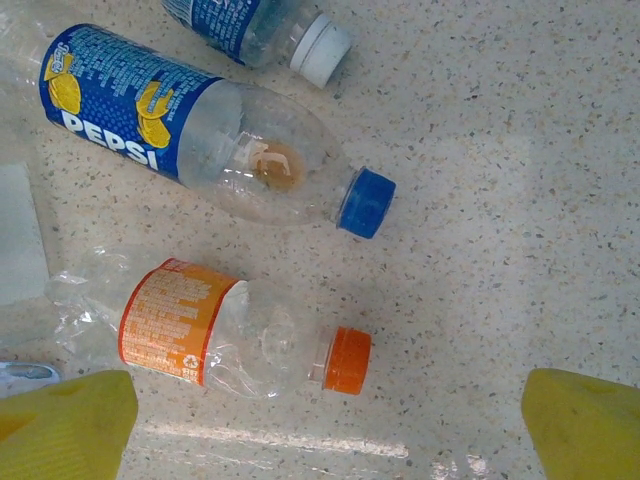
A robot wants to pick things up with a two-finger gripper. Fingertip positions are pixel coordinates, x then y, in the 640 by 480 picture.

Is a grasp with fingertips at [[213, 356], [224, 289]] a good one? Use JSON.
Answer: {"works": false, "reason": "too_narrow"}

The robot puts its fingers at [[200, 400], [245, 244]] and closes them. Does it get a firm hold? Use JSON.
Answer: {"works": true}

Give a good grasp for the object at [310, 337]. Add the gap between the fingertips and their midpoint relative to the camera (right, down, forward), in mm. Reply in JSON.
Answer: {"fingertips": [[209, 392], [228, 252]], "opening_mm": 72, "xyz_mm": [-52, 40, 199]}

